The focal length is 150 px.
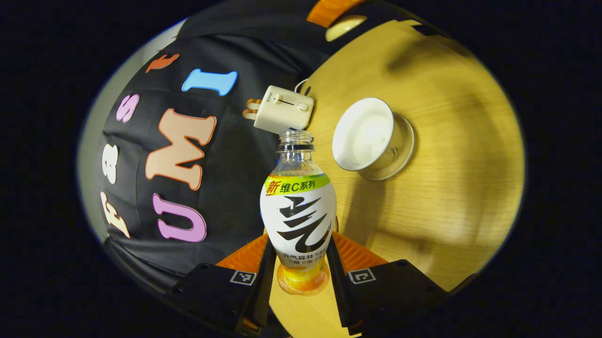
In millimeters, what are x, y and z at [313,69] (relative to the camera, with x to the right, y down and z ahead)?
(78, -696, 710)

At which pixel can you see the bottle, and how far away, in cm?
(298, 216), 8.7 cm

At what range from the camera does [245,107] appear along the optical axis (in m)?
0.611

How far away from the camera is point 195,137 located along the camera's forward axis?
1.721ft

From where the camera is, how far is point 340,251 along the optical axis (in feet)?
0.314

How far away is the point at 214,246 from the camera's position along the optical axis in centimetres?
55.4

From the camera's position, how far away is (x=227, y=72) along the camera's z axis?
0.528 m

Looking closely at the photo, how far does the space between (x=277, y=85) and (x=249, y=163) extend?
46.0cm

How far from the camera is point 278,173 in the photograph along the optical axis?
0.099m

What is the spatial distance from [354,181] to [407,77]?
202 millimetres

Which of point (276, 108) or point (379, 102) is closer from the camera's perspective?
point (379, 102)

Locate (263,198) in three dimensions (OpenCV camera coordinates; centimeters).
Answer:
(-2.5, 2.1, 9.7)

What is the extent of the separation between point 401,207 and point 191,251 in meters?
0.851

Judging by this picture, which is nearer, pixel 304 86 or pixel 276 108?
pixel 276 108

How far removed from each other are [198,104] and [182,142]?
8.44 inches

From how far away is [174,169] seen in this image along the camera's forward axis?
1.594 feet

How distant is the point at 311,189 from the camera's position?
0.090m

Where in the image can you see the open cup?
[371,138]

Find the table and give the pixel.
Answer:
[447,197]
